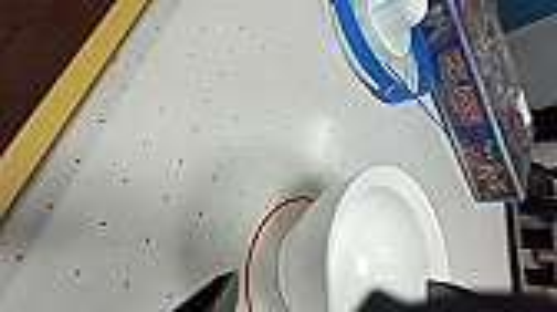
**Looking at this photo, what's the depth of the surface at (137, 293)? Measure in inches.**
Around 6.5 inches.

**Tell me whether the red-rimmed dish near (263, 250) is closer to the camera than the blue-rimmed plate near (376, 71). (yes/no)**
Yes

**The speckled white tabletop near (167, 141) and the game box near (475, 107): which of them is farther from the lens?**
My answer is the game box.

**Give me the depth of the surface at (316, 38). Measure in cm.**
Somewhere near 32.2 centimeters.

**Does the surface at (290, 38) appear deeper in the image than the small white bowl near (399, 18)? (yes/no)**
No

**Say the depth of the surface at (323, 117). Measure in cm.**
Its depth is about 30.1 centimeters.

